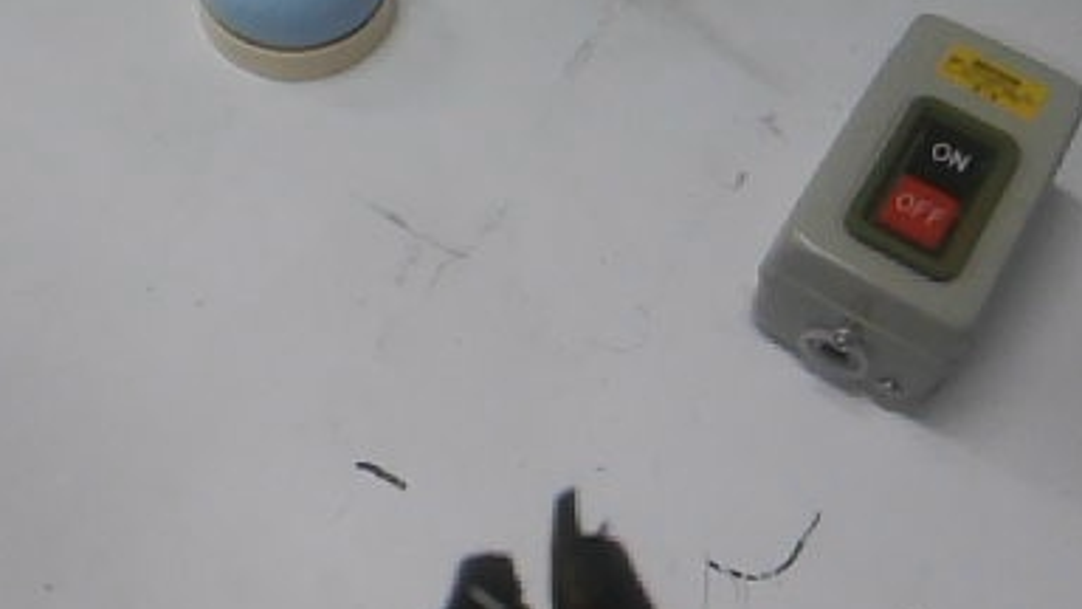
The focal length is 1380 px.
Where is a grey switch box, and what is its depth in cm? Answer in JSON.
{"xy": [883, 269], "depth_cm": 36.1}
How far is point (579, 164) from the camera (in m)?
0.431
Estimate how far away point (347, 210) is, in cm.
41.7
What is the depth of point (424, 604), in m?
0.361
